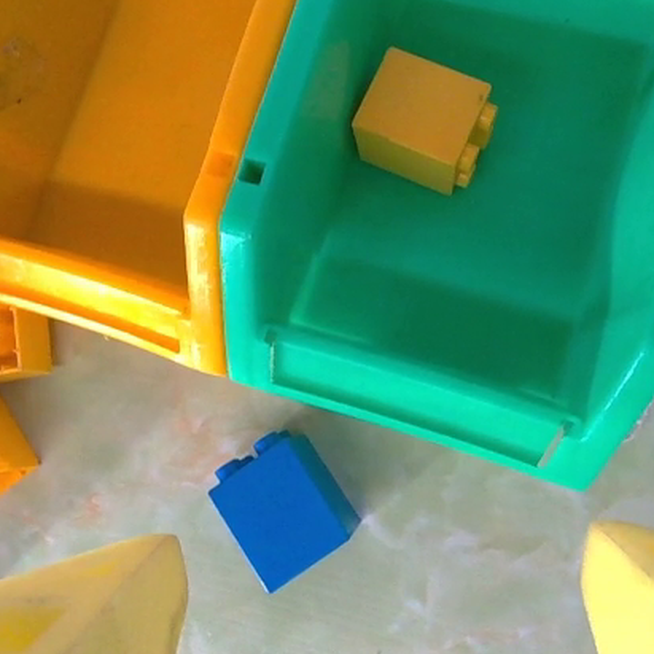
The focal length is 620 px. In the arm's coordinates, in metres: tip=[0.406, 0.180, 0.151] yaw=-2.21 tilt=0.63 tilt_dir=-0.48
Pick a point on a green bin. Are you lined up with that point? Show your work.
Green bin: at (621, 331)
Where the gripper would land if it went straight down: (426, 484)
Error right in the image ≈ 0.058 m
Error up in the image ≈ 0.044 m
Image right, in the arm's axes = (cos(yaw), sin(yaw)) = (cos(-2.21), sin(-2.21)) = (-0.597, -0.803)
Image up, in the arm's axes = (-sin(yaw), cos(yaw)) = (0.803, -0.597)
Move = error right * image right + error up * image up = 0.058 * (-0.597, -0.803) + 0.044 * (0.803, -0.597) = (0.001, -0.073) m
New position = tip + move = (0.406, 0.180) + (0.001, -0.073) = (0.407, 0.107) m
Distance to move = sqrt(0.001^2 + (-0.073)^2) = 0.073 m
Lined up (within 0.02 m)? 0.073 >= 0.02, so no
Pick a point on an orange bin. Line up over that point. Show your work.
Orange bin: at (97, 109)
Where the gripper would land if it went straight down: (426, 484)
Error right in the image ≈ -0.130 m
Error up in the image ≈ 0.155 m
Image right, in the arm's axes = (cos(yaw), sin(yaw)) = (cos(-2.21), sin(-2.21)) = (-0.597, -0.803)
Image up, in the arm's axes = (-sin(yaw), cos(yaw)) = (0.803, -0.597)
Move = error right * image right + error up * image up = -0.130 * (-0.597, -0.803) + 0.155 * (0.803, -0.597) = (0.202, 0.012) m
New position = tip + move = (0.406, 0.180) + (0.202, 0.012) = (0.608, 0.192) m
Distance to move = sqrt(0.202^2 + 0.012^2) = 0.202 m
Lined up to begin with (within 0.02 m)? 0.202 >= 0.02, so no
